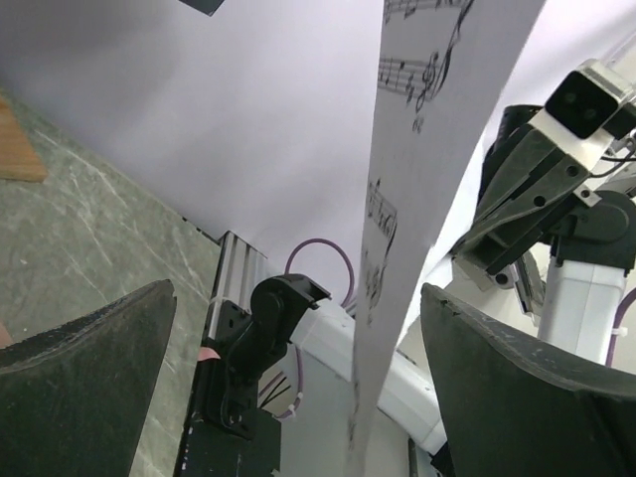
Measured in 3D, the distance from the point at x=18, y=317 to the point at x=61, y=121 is 37 cm.
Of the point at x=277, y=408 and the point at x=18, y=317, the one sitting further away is the point at x=277, y=408.
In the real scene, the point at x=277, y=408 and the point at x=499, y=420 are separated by 51 cm, point to point.
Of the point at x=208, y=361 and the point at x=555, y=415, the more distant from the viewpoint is the point at x=208, y=361.
